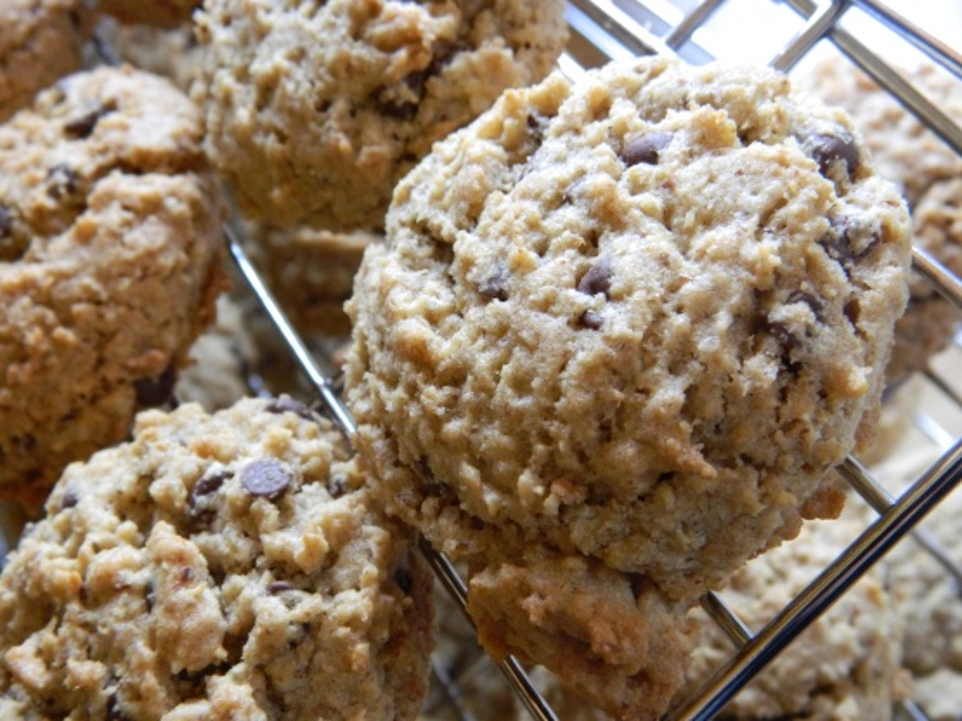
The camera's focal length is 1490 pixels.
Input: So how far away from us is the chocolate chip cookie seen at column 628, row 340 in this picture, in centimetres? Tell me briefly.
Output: Depth: 16.6 cm.
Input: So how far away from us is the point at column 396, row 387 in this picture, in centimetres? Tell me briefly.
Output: Depth: 18.3 cm.
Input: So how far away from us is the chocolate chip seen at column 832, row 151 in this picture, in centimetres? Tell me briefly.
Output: Depth: 17.7 cm.
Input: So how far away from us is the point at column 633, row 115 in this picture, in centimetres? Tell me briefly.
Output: Depth: 18.0 cm.
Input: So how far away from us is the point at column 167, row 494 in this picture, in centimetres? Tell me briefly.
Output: Depth: 19.1 cm.
